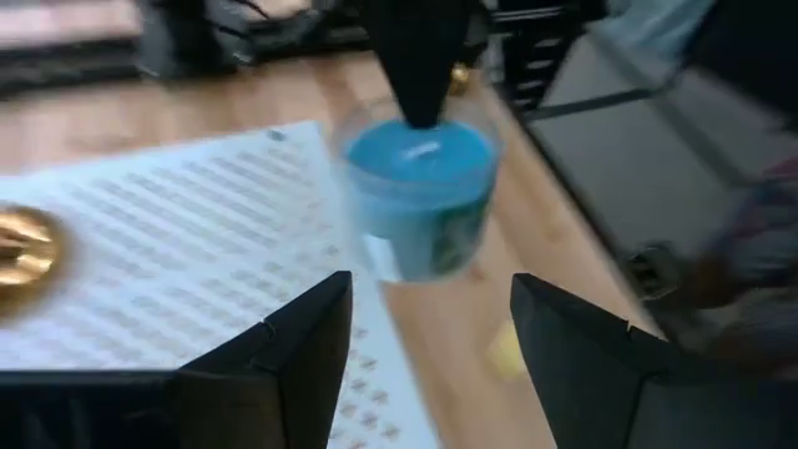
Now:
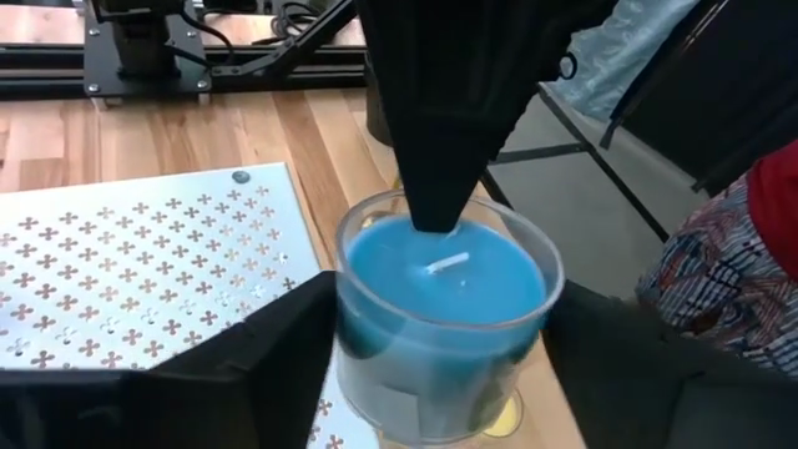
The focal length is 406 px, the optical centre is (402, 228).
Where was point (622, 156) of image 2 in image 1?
[691, 98]
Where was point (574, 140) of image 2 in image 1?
[630, 86]
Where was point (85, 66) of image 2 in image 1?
[142, 49]
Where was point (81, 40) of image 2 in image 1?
[141, 29]
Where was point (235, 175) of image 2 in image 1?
[274, 134]
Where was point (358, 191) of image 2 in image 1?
hidden
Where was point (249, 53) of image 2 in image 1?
[287, 23]
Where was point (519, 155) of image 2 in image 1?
[569, 107]
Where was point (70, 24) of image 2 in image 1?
[131, 16]
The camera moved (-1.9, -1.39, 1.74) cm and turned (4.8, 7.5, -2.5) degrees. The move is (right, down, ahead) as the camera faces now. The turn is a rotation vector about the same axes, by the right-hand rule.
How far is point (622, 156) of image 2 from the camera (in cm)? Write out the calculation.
In image 1: (691, 98)
Lens distortion: small
Without the rotation = (691, 98) rotated by (-4.8, -7.5, 2.5) degrees = (617, 153)
Shift in x = 617 - 622 = -5 px, too small to triangulate
Estimated depth ≈ 207.1 cm
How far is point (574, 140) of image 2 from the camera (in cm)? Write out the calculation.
In image 1: (630, 86)
Lens distortion: small
Without the rotation = (630, 86) rotated by (-4.8, -7.5, 2.5) degrees = (565, 139)
Shift in x = 565 - 574 = -9 px, too small to triangulate
Estimated depth ≈ 205.3 cm
